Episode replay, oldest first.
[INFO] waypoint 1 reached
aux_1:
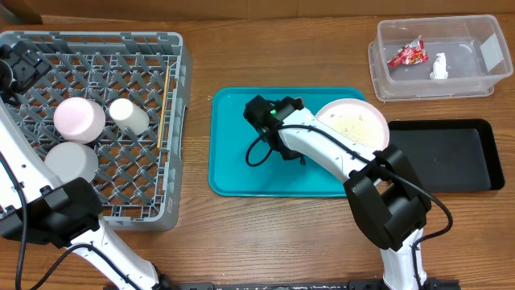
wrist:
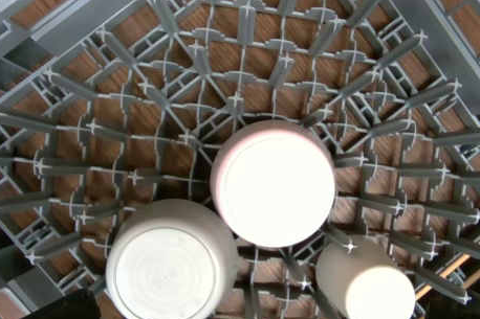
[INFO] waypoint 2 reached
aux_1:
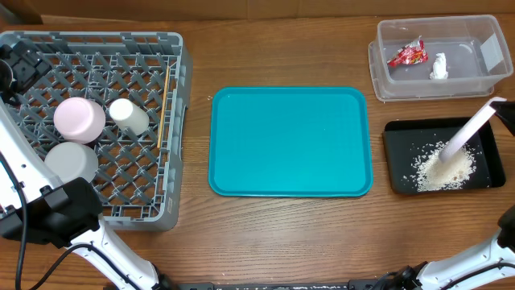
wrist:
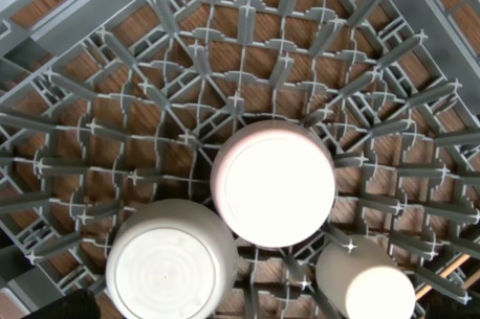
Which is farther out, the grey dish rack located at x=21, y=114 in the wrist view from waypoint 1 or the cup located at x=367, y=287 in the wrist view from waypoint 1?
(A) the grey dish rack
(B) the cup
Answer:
A
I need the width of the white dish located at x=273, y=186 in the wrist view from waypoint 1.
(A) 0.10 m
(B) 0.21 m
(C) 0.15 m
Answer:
A
